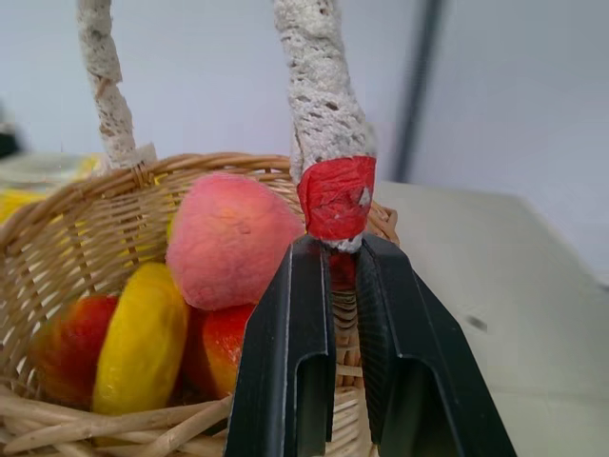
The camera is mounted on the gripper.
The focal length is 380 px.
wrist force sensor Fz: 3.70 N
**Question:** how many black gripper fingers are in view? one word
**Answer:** Two

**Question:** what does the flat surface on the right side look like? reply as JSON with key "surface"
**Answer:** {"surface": "plain off-white, like a tabletop"}

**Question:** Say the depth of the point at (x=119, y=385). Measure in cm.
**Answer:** 15

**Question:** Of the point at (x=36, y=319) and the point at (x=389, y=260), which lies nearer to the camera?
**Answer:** point at (x=389, y=260)

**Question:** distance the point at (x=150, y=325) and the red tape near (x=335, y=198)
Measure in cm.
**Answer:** 12

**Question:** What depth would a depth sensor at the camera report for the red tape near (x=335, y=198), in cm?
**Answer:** 8

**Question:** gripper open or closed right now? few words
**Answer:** Closed, or nearly so

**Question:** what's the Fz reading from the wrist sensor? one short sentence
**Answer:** The wrist force sensor reads 3.70 N on Fz.

